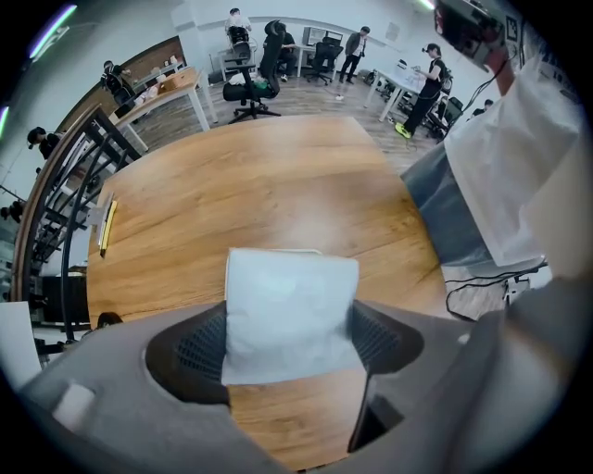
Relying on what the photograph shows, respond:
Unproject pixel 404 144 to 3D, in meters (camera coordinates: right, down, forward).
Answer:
(1.875, -1.524, 1.738)

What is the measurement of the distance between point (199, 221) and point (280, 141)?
0.285m

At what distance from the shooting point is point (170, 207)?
0.830 feet

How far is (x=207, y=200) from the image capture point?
26.5 centimetres

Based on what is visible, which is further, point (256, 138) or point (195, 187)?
point (256, 138)

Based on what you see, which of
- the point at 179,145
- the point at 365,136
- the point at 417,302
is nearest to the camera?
the point at 417,302

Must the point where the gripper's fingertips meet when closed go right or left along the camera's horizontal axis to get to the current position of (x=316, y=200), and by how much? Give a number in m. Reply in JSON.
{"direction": "right", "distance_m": 0.041}

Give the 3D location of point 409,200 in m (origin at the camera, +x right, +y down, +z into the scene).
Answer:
(0.321, -0.097, 0.316)

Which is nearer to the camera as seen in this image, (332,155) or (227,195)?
(227,195)

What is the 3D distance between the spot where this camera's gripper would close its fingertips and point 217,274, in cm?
18.2

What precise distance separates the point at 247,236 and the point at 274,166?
17.7 cm

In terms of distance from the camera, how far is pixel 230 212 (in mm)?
261

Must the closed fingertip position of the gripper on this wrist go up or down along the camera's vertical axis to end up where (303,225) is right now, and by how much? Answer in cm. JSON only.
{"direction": "up", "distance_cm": 7.2}

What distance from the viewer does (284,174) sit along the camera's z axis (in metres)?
0.299

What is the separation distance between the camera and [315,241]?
259 millimetres

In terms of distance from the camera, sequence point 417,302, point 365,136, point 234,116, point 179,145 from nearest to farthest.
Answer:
point 417,302 < point 179,145 < point 365,136 < point 234,116

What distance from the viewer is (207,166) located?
0.292m

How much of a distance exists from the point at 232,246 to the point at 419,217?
0.463 meters

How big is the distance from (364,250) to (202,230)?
1.057ft

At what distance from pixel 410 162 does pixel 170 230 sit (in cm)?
268.8

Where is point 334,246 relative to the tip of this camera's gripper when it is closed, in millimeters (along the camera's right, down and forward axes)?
(72, -32, 149)

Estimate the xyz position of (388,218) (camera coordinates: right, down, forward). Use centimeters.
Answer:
(22.5, -4.1, 29.1)

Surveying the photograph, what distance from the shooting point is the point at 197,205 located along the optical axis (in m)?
0.260

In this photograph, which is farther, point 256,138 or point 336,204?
point 256,138

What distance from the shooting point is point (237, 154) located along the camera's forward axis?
309 millimetres

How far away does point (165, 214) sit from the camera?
9.74 inches

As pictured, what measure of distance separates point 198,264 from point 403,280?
1.360 ft
